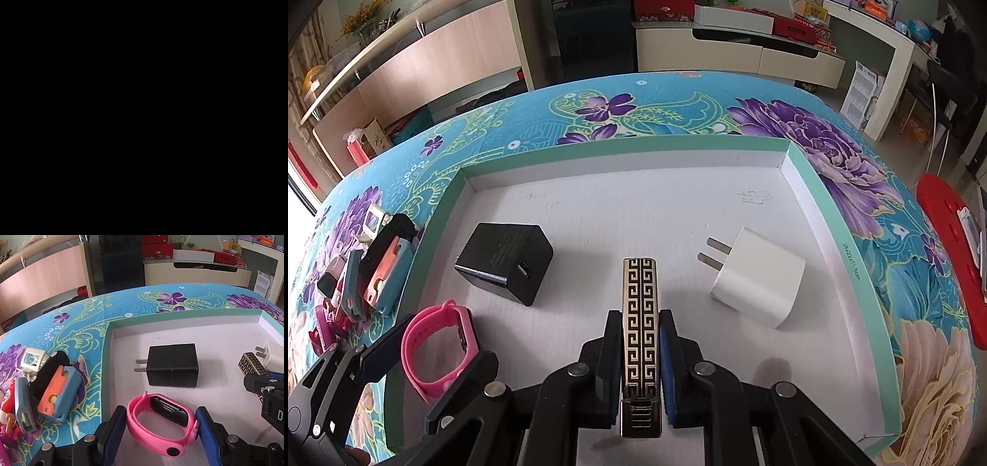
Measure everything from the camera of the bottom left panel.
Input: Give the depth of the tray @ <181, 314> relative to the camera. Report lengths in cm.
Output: 22.5
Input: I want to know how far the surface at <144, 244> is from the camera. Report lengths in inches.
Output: 45.5
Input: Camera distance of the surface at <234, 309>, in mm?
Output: 227
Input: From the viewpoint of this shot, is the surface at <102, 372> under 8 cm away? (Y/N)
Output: N
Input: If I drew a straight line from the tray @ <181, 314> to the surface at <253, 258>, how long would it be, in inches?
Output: 91.3
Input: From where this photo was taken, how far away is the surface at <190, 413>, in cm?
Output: 10.7
